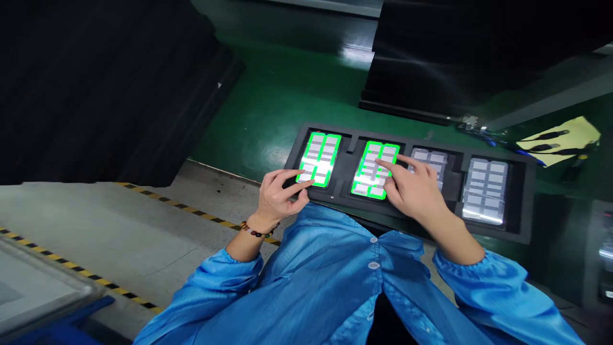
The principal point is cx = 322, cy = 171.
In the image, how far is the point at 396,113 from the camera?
344mm

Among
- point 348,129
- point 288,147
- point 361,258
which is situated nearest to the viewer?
point 361,258

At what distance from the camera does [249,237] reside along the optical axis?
0.950 ft

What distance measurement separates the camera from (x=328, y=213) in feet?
1.568

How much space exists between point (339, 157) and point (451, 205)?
25.8cm

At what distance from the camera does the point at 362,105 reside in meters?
0.352

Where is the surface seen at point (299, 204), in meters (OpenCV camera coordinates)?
(-0.045, 0.086, 0.290)

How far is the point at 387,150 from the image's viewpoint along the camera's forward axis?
0.329 metres

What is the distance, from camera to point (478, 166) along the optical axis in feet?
1.019

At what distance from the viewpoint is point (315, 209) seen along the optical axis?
0.505 meters

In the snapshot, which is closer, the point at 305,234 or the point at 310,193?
the point at 310,193

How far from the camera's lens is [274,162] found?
0.373m

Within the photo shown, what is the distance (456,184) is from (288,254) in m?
0.459

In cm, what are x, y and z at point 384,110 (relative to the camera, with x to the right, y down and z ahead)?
(14.4, -18.6, 34.5)

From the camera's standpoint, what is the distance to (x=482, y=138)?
0.335 m

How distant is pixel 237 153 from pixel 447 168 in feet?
1.646

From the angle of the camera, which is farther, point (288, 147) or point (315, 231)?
point (315, 231)

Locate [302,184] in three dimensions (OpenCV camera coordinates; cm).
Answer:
(-3.9, 3.7, 30.2)

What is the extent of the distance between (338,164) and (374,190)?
4.19 inches

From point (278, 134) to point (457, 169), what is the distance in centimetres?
42.7

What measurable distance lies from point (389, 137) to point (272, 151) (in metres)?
0.280

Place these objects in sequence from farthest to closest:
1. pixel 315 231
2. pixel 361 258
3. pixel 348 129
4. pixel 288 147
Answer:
pixel 315 231 → pixel 288 147 → pixel 348 129 → pixel 361 258
